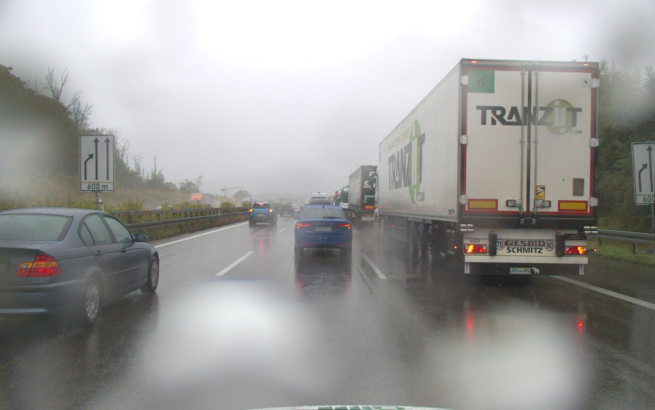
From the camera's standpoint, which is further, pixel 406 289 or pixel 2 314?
pixel 406 289

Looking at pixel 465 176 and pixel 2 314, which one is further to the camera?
pixel 465 176

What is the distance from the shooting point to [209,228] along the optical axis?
33585 millimetres

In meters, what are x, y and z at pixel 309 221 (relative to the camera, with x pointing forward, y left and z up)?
(15.78, 0.68, -0.54)

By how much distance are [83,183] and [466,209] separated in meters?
15.4

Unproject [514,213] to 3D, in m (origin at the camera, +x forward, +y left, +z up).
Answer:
(10.05, -3.31, -0.19)

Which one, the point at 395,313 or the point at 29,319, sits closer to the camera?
the point at 29,319

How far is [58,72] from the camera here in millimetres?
19482

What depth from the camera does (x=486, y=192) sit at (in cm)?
1016

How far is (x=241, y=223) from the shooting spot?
41.3 meters

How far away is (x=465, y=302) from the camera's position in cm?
997

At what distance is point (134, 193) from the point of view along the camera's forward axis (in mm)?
20748

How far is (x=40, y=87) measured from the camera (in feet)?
63.3

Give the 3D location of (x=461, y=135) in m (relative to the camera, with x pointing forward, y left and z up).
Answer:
(10.07, -2.36, 1.15)

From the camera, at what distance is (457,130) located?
399 inches

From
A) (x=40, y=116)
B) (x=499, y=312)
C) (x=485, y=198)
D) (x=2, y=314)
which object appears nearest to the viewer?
(x=2, y=314)

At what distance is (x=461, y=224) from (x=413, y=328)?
2001 millimetres

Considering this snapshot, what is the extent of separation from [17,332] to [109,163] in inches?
623

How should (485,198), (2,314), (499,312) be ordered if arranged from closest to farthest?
(2,314)
(499,312)
(485,198)

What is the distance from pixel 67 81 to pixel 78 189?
12.1ft

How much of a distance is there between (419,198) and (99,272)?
5.91 m

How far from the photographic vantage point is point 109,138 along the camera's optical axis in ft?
66.5

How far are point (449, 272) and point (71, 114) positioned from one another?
15.7 metres
